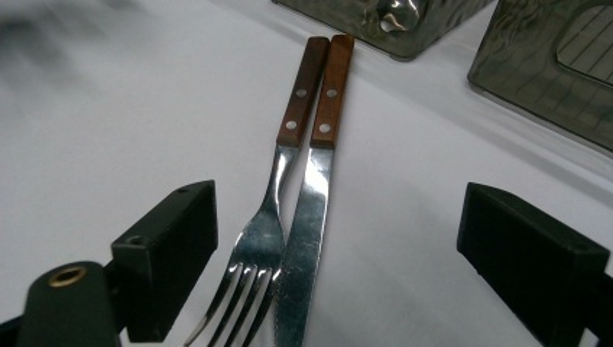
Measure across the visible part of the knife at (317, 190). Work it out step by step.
Real span ≈ 1.4 cm
Edge pixels: (301, 188), (329, 193)
Span in the image = √((329 − 301)² + (193 − 188)²) = 28 px
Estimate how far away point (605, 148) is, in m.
0.156
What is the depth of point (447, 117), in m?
0.179
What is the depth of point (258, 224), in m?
0.143
